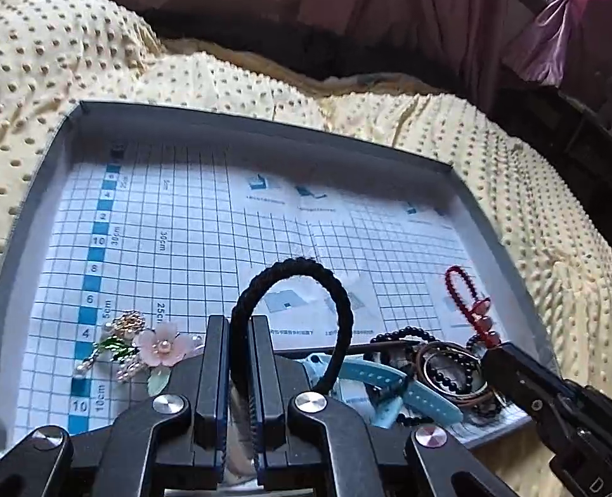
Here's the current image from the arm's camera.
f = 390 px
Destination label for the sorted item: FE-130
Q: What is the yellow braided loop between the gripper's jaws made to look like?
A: The braided loop between the jaws is black, not yellow, and it looks like a cord or band.
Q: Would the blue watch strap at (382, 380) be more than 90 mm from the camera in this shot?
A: Yes
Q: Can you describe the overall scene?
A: A black gripper works over a shallow, light-coloured tray lined with a printed grid and resting on a cream, dotted fabric. Bracelets, a light blue strap and a flower-shaped ornament lie in the tray, and a dark braided loop is between the jaws. Purple fabric hangs in the dim background.
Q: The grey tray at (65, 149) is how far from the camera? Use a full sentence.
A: The grey tray at (65, 149) lies at roughly 221 mm from the camera.
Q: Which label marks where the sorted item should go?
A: FE-130
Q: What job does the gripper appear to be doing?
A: Picking up or sorting small accessories
